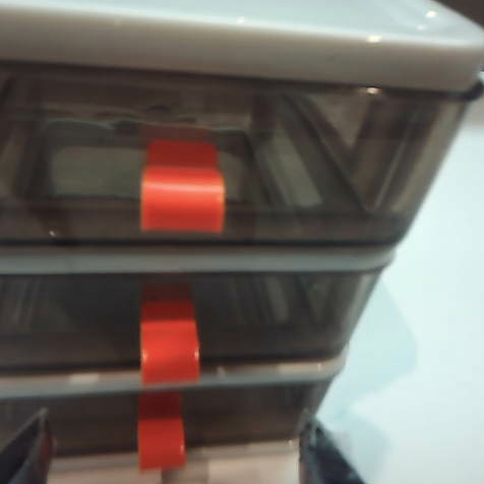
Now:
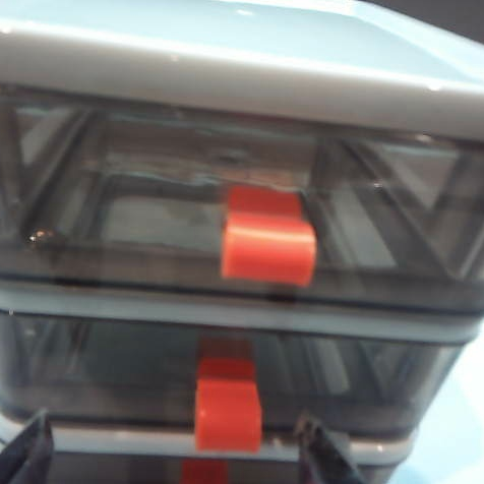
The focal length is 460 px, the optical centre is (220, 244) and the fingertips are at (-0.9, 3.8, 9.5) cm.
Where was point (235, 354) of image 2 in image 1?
[175, 295]
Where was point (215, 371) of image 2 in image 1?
[156, 313]
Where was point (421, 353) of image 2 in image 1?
[346, 281]
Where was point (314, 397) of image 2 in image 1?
[258, 327]
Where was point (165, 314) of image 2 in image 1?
[101, 267]
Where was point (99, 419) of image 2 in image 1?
[52, 366]
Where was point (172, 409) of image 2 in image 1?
[121, 350]
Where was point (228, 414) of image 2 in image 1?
[169, 352]
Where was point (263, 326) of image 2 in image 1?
[194, 270]
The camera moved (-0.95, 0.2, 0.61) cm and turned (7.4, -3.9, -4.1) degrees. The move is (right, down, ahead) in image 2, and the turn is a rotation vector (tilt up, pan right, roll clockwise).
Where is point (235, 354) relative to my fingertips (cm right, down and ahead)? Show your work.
Match in image 1: (175, 295)
Lens distortion: small
Without the rotation = (175, 295) rotated by (-7.4, 3.9, 4.1) degrees = (200, 354)
Parallax in x = 200 - 235 = -35 px
Pixels from centre = 200 - 220 = -20 px
Depth = (focal length × move right - pixels from centre × move ahead) / parallax = (460 × (-0.95) - (-20) × 0.61) / (-35) = (-437 - (-12.2)) / (-35) = -424.8 / (-35) = 12.1 cm
Right of the camera = (x - centre x) × depth / focal length = (235 - 220) × 12.1 / 460 = 0.4 cm
Down from the camera = (y - centre y) × depth / focal length = (354 - 244) × 12.1 / 460 = 2.9 cm
From the fingertips = (right, down, depth) - fingertips = (0.4, 2.9, 12.1) - (-0.9, 3.8, 9.5) = (1.3, -0.9, 2.6) cm
Is that point where the fingertips would close? no
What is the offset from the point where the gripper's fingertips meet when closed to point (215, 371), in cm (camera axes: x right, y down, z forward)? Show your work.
Match in image 1: (156, 313)
Lens distortion: small
Without the rotation = (156, 313) rotated by (-7.4, 3.9, 4.1) degrees = (179, 371)
Parallax in x = 179 - 215 = -36 px
Pixels from centre = 179 - 220 = -41 px
Depth = (focal length × move right - pixels from centre × move ahead) / parallax = (460 × (-0.95) - (-41) × 0.61) / (-36) = (-437 - (-25.01)) / (-36) = -411.99 / (-36) = 11.4 cm
Right of the camera = (x - centre x) × depth / focal length = (215 - 220) × 11.4 / 460 = -0.1 cm
Down from the camera = (y - centre y) × depth / focal length = (371 - 244) × 11.4 / 460 = 3.1 cm
From the fingertips = (right, down, depth) - fingertips = (-0.1, 3.1, 11.4) - (-0.9, 3.8, 9.5) = (0.8, -0.7, 1.9) cm
Is that point where the fingertips would close? no
